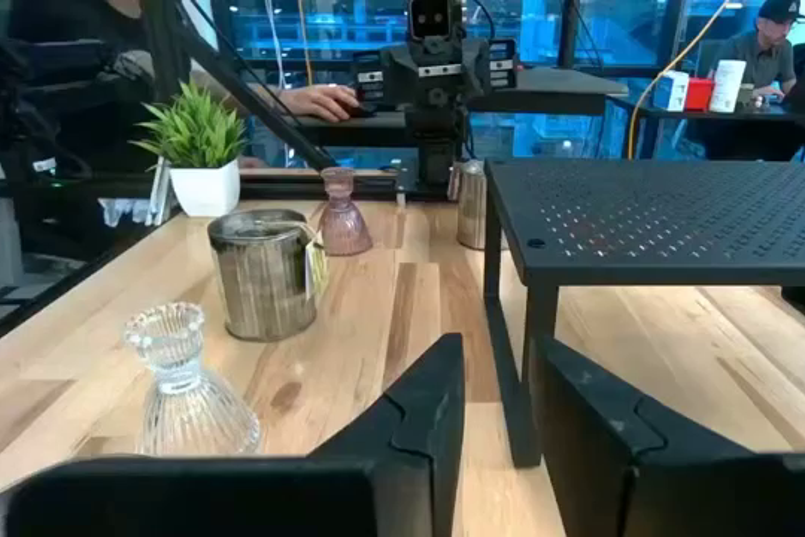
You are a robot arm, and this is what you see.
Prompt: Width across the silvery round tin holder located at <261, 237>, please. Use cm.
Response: 6.8

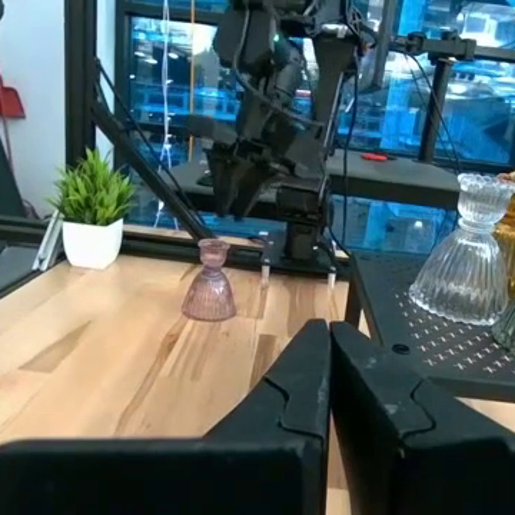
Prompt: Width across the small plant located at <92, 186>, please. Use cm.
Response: 10.0

